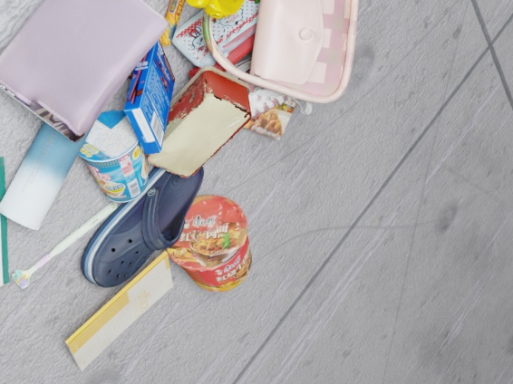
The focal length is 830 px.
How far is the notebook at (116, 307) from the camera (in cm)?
131.9
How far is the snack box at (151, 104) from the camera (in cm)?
116.6
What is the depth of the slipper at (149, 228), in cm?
127.8
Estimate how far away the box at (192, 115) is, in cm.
120.5
